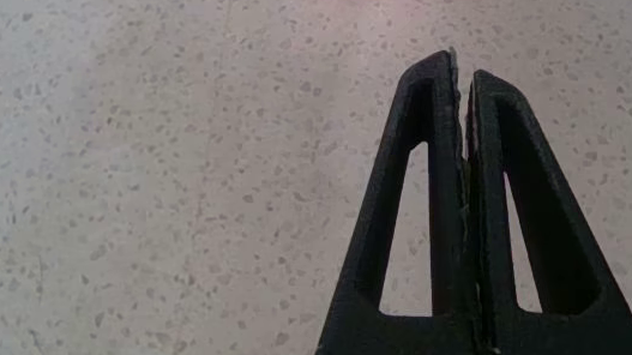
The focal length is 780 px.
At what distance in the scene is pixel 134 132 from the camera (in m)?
0.336

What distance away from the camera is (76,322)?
308 mm

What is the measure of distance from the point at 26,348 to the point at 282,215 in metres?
0.107

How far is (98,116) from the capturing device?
0.342 meters

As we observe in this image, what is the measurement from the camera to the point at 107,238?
319 mm

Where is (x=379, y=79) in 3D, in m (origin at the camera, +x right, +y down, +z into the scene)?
(0.028, -0.042, 0.328)

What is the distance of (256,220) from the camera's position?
0.312 m

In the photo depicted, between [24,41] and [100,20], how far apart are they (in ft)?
0.116

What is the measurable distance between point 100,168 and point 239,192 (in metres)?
0.061

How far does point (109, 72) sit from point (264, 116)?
0.076m

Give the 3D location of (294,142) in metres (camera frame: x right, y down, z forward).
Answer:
(-0.008, -0.015, 0.323)

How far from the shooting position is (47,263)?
31.9cm

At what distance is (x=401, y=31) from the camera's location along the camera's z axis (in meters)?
0.337

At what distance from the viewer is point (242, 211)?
314mm

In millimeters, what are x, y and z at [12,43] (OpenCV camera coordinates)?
(-138, -62, 366)

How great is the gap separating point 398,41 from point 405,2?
2.1cm

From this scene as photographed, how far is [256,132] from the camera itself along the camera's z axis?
32.7 centimetres

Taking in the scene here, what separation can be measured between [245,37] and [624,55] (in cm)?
16.4
